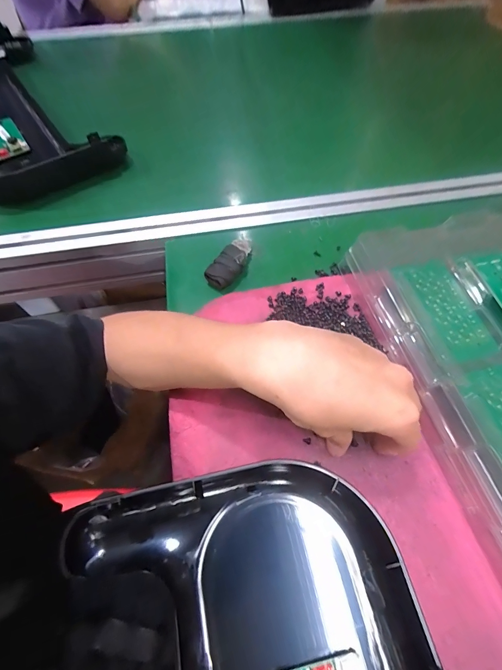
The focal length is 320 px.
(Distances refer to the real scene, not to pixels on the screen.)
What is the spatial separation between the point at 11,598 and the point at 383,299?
1.373 feet

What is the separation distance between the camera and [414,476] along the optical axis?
25.6 centimetres

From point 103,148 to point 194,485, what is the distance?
459 millimetres

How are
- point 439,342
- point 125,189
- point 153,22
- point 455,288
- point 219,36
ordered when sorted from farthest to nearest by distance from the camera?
point 153,22
point 219,36
point 125,189
point 455,288
point 439,342

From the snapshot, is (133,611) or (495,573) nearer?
(495,573)

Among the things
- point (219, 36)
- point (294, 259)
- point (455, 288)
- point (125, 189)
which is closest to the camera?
point (455, 288)

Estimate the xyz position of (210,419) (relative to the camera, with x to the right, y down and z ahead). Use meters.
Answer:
(-0.035, 0.074, 0.279)

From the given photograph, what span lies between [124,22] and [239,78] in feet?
1.019

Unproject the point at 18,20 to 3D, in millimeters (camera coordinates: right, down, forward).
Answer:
(-769, -1039, 1062)

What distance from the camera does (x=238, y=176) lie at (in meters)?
1.019

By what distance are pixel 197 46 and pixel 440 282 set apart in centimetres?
66.6

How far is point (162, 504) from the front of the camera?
23.4cm

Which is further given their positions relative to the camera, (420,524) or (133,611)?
(133,611)

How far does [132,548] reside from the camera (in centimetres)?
22.1

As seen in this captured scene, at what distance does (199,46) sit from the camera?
2.053ft

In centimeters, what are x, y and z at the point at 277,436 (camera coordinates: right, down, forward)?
(2.2, 8.4, 26.7)

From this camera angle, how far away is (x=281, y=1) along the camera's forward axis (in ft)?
2.357

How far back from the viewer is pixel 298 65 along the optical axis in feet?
2.601

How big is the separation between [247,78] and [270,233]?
591 mm

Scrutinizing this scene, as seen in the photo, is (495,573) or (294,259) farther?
(294,259)

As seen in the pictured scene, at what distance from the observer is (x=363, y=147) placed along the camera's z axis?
1092mm

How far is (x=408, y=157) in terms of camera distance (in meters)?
1.114

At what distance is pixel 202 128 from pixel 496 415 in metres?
0.839
